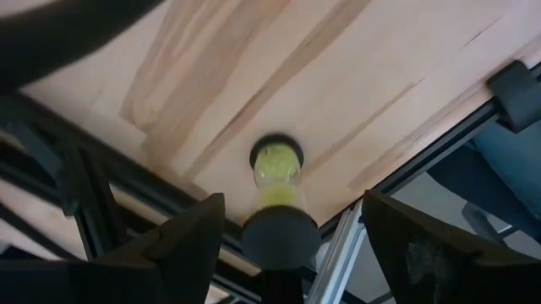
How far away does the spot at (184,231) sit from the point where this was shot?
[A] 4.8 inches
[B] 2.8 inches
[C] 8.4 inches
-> [B]
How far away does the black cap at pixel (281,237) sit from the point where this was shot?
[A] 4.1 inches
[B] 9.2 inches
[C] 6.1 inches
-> [C]
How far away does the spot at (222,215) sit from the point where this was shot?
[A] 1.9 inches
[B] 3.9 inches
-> [B]
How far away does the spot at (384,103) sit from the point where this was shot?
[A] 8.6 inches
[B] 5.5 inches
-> [A]
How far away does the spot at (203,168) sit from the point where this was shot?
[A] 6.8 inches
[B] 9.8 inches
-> [B]
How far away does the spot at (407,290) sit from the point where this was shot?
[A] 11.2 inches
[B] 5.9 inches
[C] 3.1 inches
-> [C]
